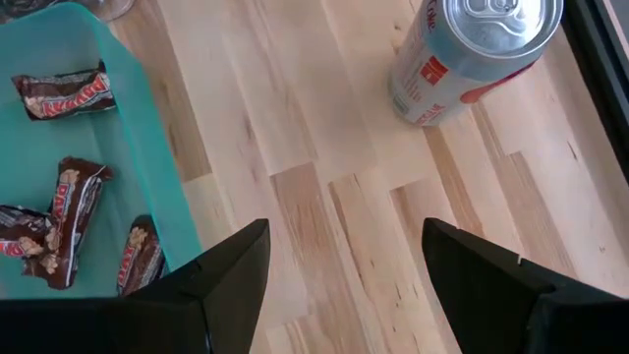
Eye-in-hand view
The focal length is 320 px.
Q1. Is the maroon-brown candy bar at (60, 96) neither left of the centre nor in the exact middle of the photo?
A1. No.

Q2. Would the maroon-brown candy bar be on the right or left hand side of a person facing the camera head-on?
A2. Right.

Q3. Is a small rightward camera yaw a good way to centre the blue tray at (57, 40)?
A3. No.

